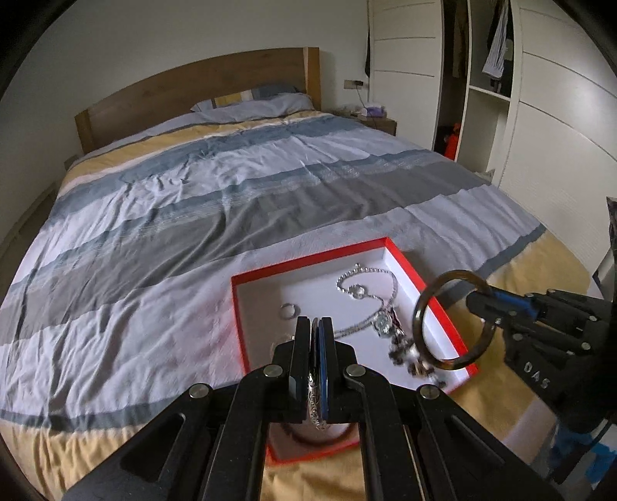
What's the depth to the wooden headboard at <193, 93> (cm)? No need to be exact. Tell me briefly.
Looking through the camera, the wooden headboard at <193, 93> is about 114cm away.
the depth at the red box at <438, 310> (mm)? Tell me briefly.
From the viewpoint of this photo, the red box at <438, 310> is 228mm away.
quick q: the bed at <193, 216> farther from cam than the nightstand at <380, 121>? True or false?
false
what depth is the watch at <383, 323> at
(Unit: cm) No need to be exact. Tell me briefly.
The watch at <383, 323> has a depth from the camera of 25cm.
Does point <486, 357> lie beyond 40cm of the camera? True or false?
false
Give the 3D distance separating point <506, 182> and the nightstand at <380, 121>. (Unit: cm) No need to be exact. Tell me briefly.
Point <506, 182> and the nightstand at <380, 121> sit about 102cm from each other.
